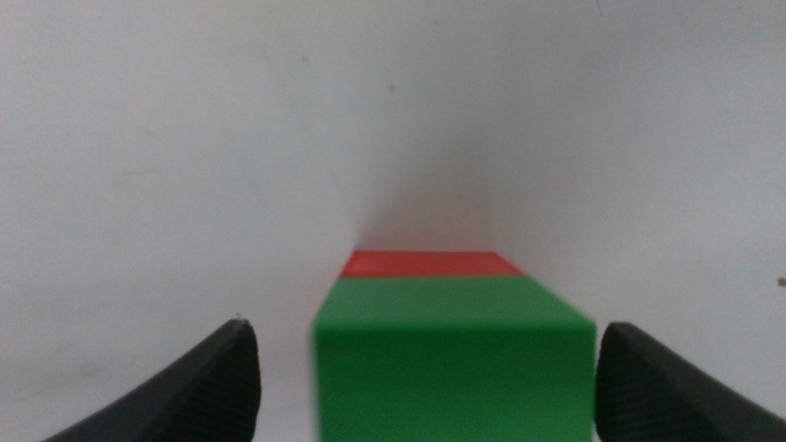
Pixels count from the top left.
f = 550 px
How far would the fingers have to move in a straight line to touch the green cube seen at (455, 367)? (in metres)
0.010 m.
